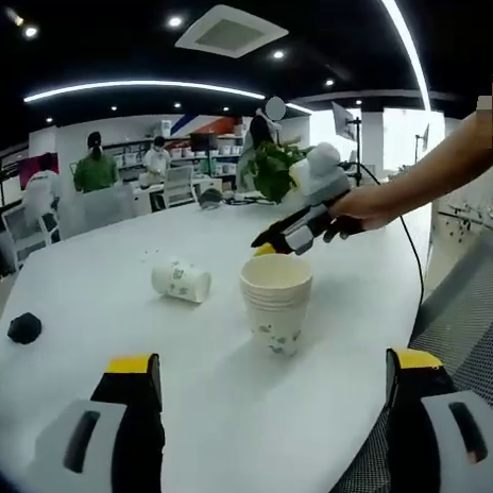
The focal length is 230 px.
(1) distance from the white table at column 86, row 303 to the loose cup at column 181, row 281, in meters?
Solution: I get 0.235m.
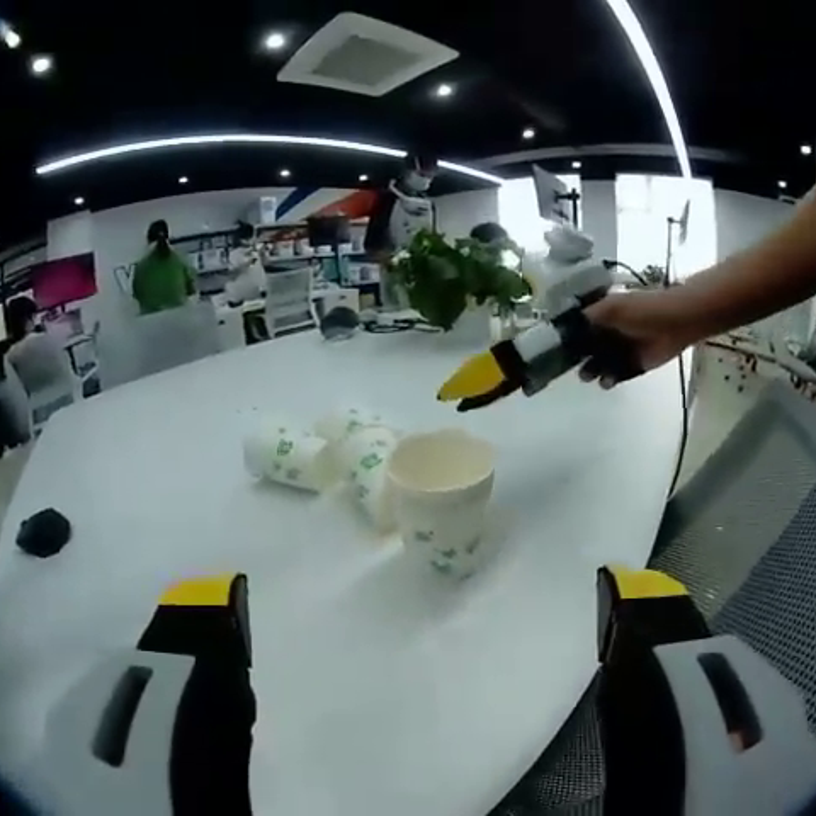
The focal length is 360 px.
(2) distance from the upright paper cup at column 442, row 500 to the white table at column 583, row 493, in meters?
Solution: I get 0.207m.
